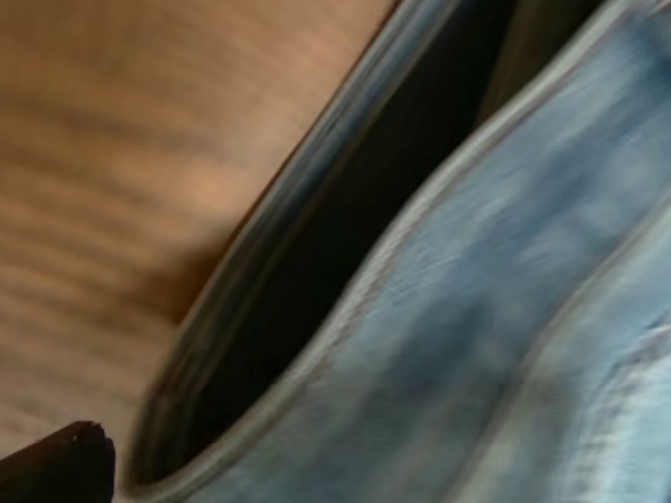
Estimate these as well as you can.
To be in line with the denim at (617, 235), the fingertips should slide 41 millimeters right.
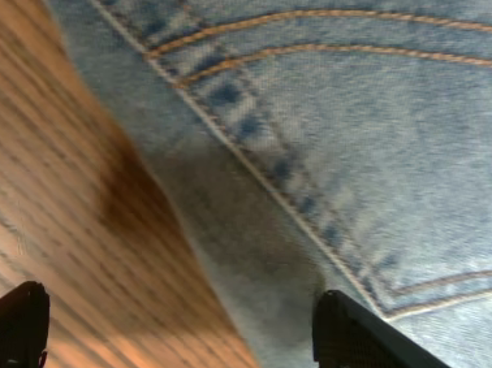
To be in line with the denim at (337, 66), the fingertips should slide 43 millimeters right.
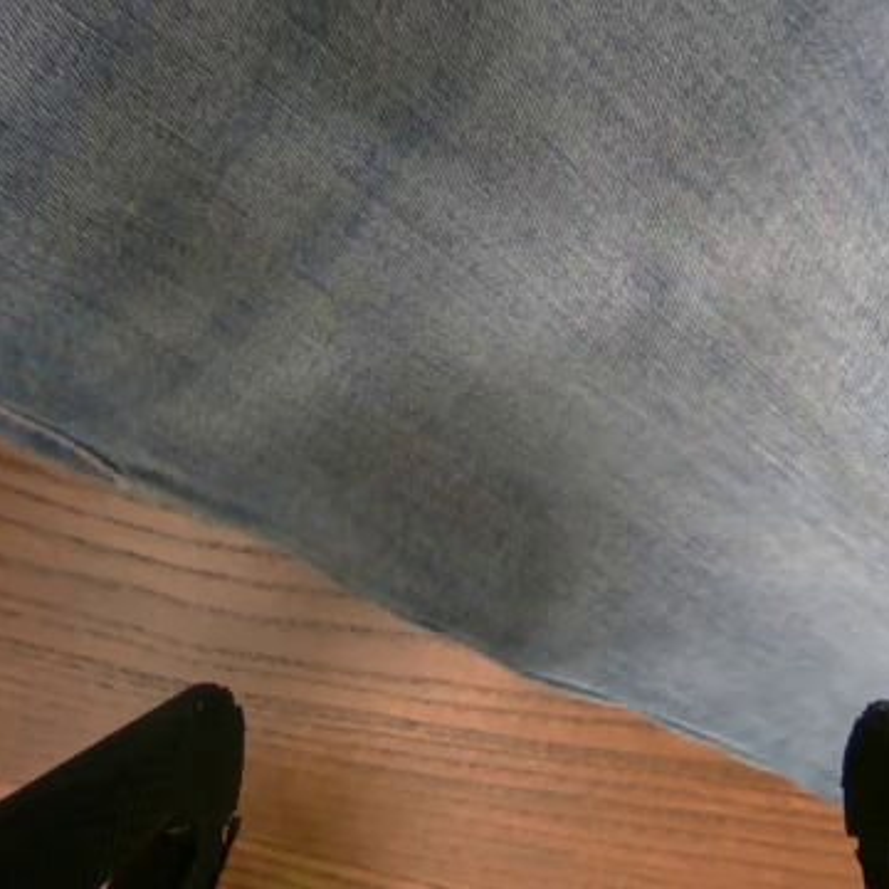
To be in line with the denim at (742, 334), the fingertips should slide 37 millimeters right.
